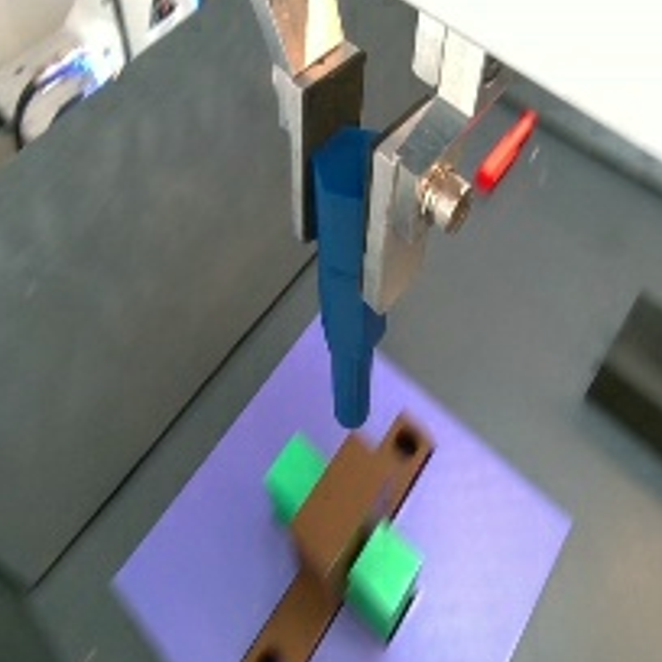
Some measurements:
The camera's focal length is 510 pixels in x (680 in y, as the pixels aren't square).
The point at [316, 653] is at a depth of 0.324 metres.
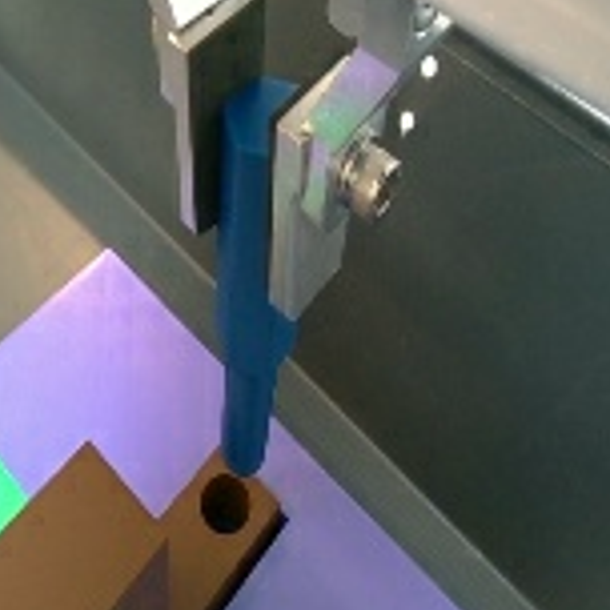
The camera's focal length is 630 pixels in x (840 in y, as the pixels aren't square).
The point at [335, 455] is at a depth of 0.324 metres.
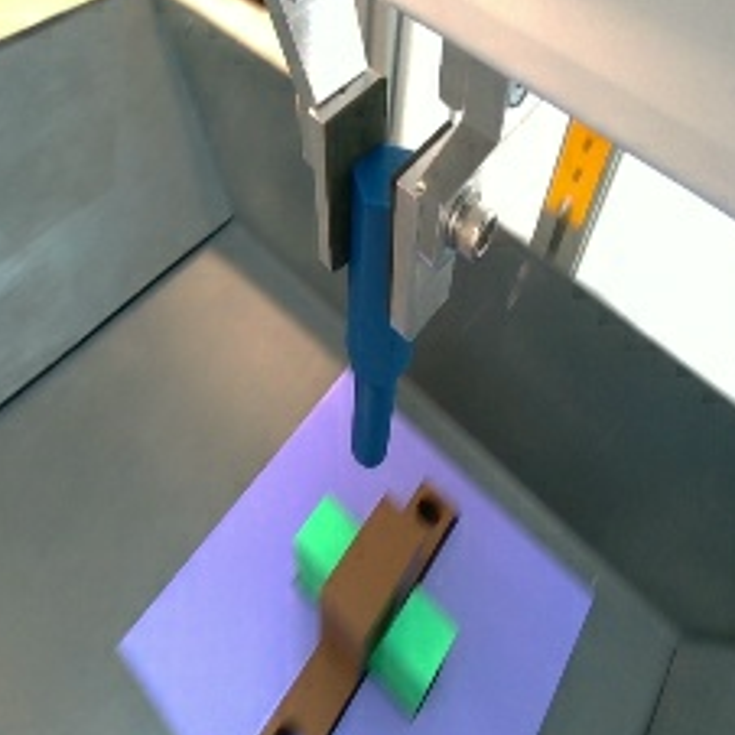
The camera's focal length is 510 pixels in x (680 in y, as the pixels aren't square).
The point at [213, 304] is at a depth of 0.532 metres.
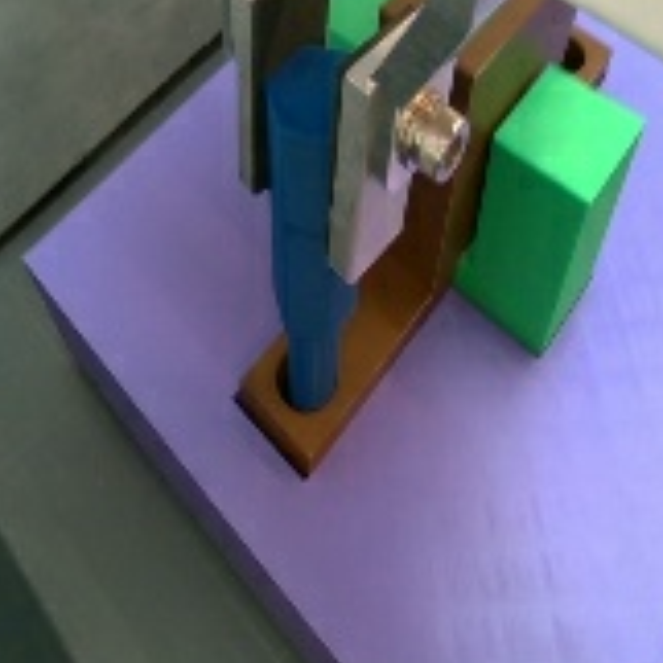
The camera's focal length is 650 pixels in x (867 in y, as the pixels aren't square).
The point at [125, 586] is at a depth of 0.242 metres.
